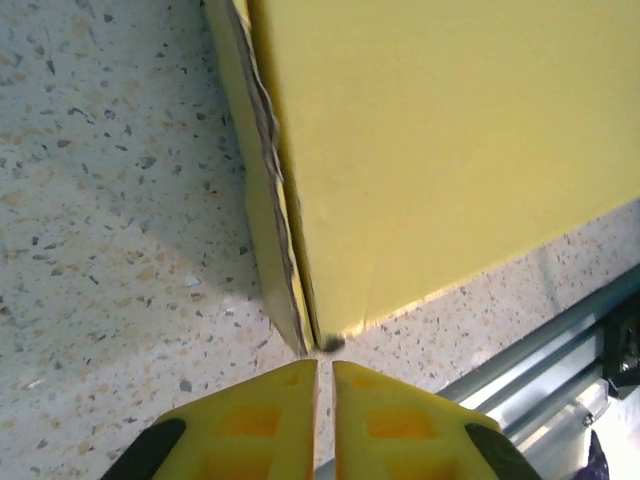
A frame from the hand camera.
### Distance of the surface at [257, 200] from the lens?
11.4 cm

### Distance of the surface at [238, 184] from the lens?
12.5 cm

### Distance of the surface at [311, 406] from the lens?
6.9 cm

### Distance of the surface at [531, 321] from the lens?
21.9 cm

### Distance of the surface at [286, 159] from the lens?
8.8 cm

